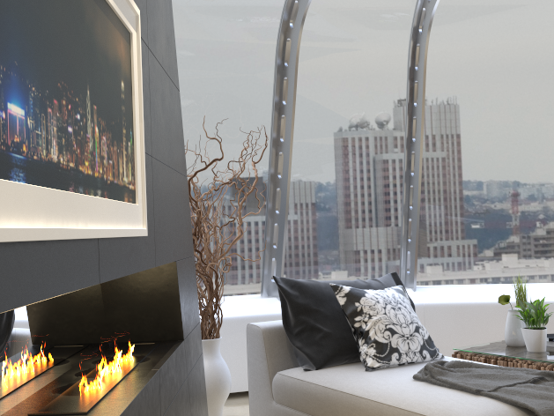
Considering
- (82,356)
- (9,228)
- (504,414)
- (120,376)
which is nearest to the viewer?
(9,228)

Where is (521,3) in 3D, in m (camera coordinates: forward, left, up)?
(6.17, -1.92, 1.61)

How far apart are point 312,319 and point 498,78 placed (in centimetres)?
289

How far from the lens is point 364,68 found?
6.43m

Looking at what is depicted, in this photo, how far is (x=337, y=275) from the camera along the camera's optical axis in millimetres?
6841

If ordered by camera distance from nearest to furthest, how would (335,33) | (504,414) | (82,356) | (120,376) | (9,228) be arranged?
(9,228), (82,356), (120,376), (504,414), (335,33)

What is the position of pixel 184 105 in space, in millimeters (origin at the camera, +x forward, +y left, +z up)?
(6015, 714, 792)

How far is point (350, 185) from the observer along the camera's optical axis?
6.66 metres

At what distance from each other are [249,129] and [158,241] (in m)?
3.19

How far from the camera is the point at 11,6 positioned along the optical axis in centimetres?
144

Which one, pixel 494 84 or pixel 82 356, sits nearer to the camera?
pixel 82 356

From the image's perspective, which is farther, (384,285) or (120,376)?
(384,285)

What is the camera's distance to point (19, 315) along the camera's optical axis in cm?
256

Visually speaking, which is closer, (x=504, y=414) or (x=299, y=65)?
(x=504, y=414)

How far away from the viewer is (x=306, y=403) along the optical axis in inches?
176

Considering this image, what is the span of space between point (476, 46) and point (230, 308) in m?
2.92

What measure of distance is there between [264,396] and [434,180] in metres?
2.76

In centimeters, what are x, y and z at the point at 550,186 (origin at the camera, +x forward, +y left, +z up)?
(660, -229, 18)

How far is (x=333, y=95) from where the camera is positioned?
6.40 metres

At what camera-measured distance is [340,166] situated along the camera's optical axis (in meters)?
6.58

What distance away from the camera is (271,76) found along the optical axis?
20.3ft

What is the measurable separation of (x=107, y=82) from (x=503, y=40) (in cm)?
481

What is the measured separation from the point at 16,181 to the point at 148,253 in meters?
1.49
